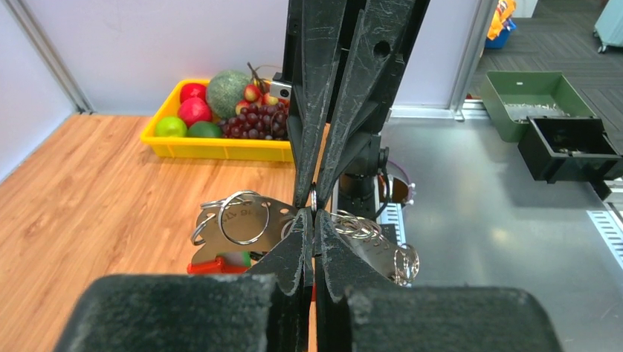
- Is the spot at <335, 150> located more distant from the camera compared to the spot at <278, 23>?
- nope
- How far is the spot at <499, 139> from me, looking through this camera? Report lengths in meters.
- approximately 0.725 m
- For this photo, is the spot at <421, 137> or the spot at <302, 252> closer to the camera?
- the spot at <302, 252>
- Depth check: which is nearer the camera, the spot at <62, 63> or the spot at <565, 46>?
- the spot at <62, 63>
- Calculate the distance from the spot at <62, 63> to the spot at <565, 46>. Report lengths in meters.
- approximately 3.648 m
- Distance of the spot at <335, 150> relative to the spot at <421, 137>? Report lengths in meters.
- approximately 0.649 m
- Quick check: how far is the spot at <278, 23> from the spot at <302, 252>? Report lengths in meters.
- approximately 0.734 m
